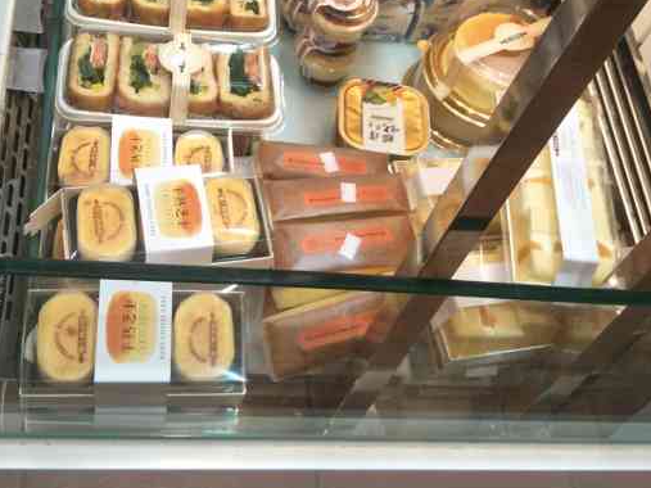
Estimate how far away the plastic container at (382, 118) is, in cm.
93.8
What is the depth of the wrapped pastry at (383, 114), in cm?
93.8
